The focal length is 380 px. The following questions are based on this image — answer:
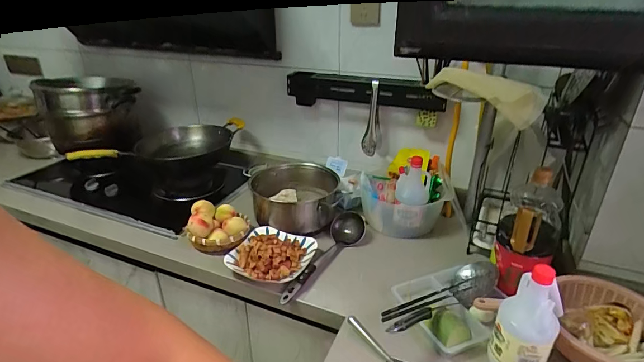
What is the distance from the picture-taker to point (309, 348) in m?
0.888

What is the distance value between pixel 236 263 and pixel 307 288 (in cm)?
17.8

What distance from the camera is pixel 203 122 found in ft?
4.756

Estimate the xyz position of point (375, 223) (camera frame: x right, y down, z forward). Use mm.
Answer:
(155, 123, 1080)

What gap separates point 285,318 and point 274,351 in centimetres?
9.8

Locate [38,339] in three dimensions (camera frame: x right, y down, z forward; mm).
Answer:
(-170, 95, 225)

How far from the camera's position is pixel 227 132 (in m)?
1.320

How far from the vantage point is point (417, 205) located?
955mm

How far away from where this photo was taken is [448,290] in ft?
2.588

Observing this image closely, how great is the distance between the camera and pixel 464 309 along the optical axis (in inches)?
29.59

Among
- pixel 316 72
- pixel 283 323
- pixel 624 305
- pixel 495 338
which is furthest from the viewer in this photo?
pixel 316 72

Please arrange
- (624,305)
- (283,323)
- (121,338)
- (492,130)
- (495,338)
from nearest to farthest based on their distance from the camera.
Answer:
(121,338) < (495,338) < (624,305) < (283,323) < (492,130)

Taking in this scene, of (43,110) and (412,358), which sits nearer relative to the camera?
(412,358)

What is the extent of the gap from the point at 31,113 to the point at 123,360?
169.8 centimetres

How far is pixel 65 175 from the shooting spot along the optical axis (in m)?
1.365

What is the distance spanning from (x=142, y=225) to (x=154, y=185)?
0.233 meters

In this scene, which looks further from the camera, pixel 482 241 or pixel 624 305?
pixel 482 241

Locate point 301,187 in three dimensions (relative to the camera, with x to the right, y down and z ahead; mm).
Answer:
(-67, 20, 1193)

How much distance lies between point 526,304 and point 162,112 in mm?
1384

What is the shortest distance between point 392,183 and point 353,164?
26.3 cm

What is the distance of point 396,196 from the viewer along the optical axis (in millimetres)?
1005

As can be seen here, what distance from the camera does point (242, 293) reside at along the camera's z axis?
2.863 ft

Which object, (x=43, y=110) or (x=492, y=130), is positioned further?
(x=43, y=110)
